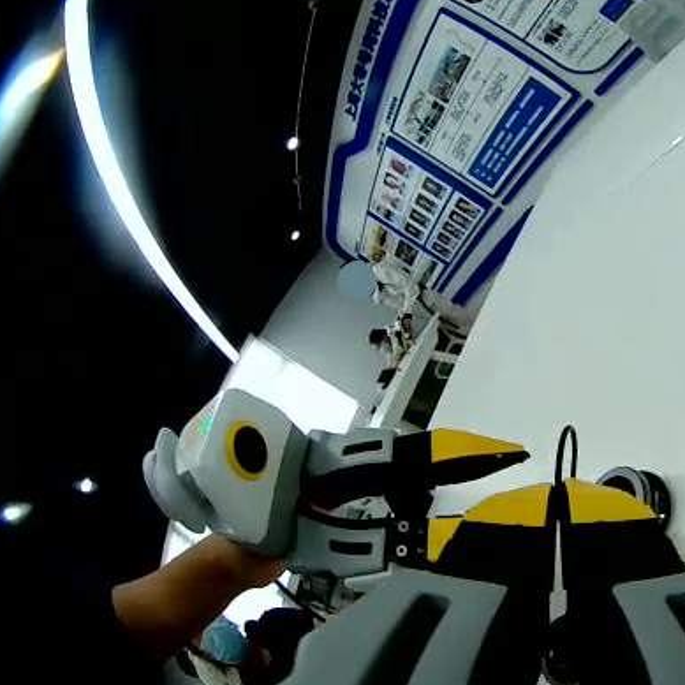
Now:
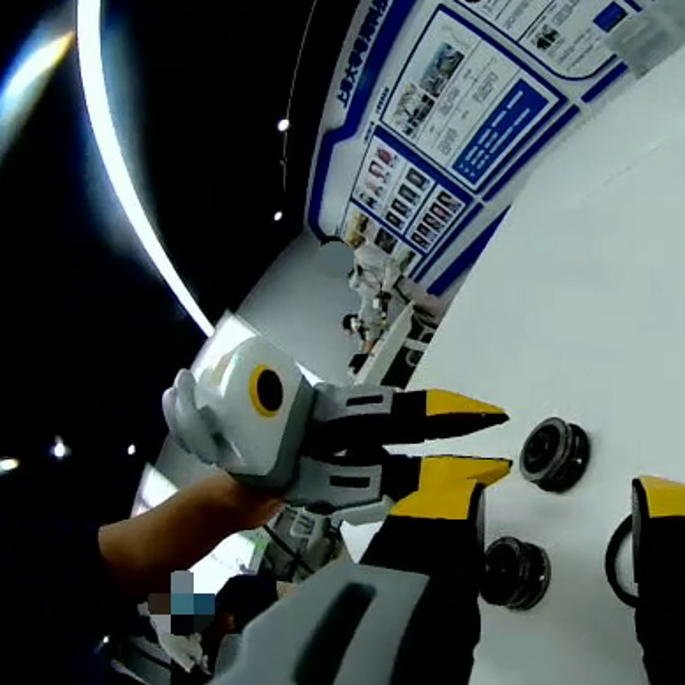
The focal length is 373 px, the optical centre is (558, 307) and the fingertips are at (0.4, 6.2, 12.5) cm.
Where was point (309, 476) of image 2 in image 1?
[306, 541]
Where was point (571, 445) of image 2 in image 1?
[649, 504]
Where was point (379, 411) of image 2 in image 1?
[379, 459]
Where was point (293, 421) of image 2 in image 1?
[284, 479]
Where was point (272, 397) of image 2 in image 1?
[253, 457]
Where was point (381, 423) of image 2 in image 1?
[382, 473]
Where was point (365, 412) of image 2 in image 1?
[364, 462]
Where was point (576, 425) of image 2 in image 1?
[650, 472]
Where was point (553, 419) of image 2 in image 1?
[621, 469]
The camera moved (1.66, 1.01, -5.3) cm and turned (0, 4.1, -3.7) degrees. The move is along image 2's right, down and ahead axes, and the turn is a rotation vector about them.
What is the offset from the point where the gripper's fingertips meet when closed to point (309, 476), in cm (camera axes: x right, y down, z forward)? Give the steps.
Match in image 1: (306, 541)
Lens distortion: too large to triangulate
Estimated depth: about 15.9 cm
Right of the camera: about -14.0 cm
Down from the camera: about 9.5 cm
From the fingertips = (right, down, depth) - fingertips = (-14.0, 9.5, 15.9) - (0.4, 6.2, 12.5) = (-14.4, 3.3, 3.4) cm
Between the fingers? no
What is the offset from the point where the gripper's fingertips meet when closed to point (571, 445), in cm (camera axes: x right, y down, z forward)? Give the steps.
Match in image 1: (649, 504)
Lens distortion: too large to triangulate
Estimated depth: about 19.3 cm
Right of the camera: about 0.7 cm
Down from the camera: about 7.5 cm
From the fingertips = (right, down, depth) - fingertips = (0.7, 7.5, 19.3) - (0.4, 6.2, 12.5) = (0.3, 1.3, 6.8) cm
Between the fingers? no
